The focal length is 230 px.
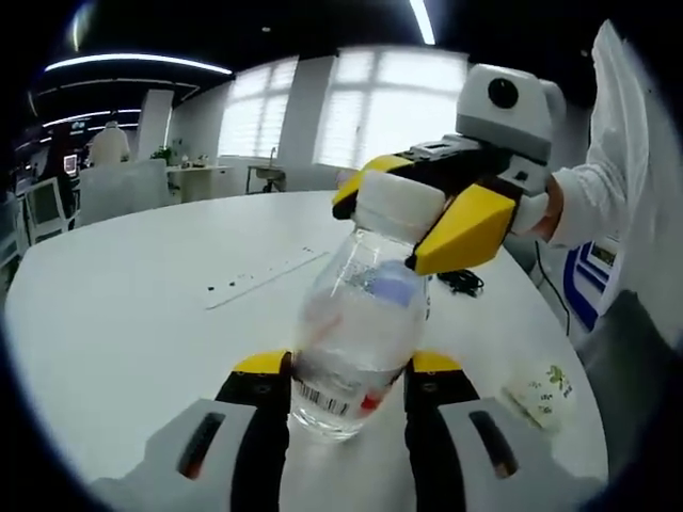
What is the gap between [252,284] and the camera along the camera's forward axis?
1.007 ft

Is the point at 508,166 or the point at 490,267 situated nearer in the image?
the point at 508,166

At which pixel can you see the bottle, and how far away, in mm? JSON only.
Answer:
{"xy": [358, 331], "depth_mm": 75}

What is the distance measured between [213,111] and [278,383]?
5343 millimetres

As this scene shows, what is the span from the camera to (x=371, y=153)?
7.995ft

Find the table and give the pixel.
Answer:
(128, 320)

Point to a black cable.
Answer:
[461, 282]

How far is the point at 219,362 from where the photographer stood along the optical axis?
0.170m

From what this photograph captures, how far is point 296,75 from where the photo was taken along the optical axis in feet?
8.254

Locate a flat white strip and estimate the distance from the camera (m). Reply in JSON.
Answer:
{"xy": [267, 281], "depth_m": 0.324}

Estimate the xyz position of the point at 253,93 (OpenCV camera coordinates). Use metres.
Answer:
(-1.654, -2.814, 2.937)

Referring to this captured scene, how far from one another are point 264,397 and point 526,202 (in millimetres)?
140

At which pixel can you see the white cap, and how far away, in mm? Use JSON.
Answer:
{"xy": [395, 203], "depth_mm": 71}

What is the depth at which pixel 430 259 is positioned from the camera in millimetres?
67

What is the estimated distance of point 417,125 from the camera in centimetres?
212.3

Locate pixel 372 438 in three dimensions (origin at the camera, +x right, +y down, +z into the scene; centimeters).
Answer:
(2.0, 14.5, 13.2)

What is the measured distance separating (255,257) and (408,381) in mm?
364

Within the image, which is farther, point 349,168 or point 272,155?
point 272,155

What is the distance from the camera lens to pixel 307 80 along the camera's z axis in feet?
8.114

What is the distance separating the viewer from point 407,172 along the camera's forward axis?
4.33 inches

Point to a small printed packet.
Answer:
[541,389]

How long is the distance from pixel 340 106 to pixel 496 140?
9.607ft

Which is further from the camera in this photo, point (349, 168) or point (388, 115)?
point (349, 168)
